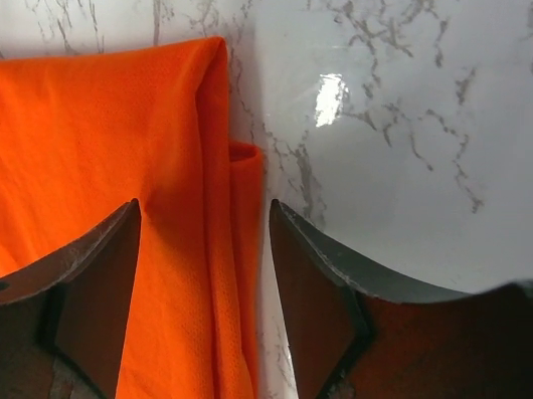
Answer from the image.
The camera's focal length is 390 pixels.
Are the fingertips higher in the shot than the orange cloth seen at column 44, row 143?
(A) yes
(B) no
B
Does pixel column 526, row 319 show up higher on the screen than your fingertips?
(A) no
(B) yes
A
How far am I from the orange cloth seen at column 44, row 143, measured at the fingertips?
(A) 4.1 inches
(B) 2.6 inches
A
